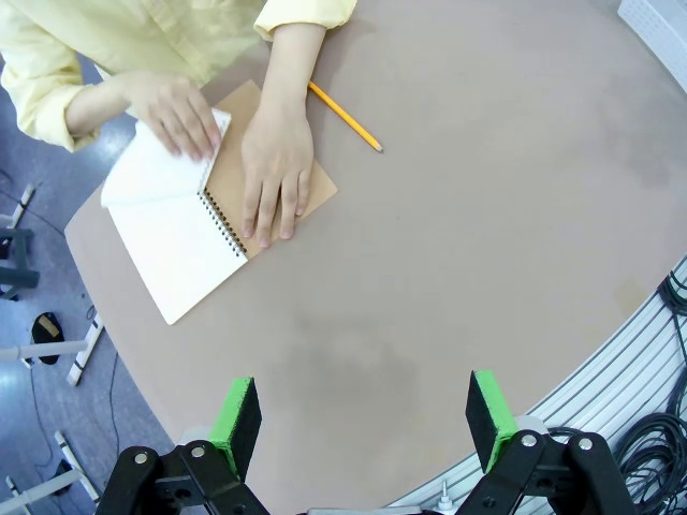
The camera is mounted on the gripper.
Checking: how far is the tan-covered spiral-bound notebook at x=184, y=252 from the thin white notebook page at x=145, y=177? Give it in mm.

About 123 mm.

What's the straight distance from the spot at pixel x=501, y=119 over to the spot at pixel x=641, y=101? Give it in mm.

They're about 231 mm apart.

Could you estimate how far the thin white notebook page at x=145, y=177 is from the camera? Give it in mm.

Depth: 477 mm.

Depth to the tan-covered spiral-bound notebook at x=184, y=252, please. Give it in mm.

About 474 mm from the camera.

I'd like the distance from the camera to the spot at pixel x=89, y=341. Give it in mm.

Somewhere near 1440 mm.

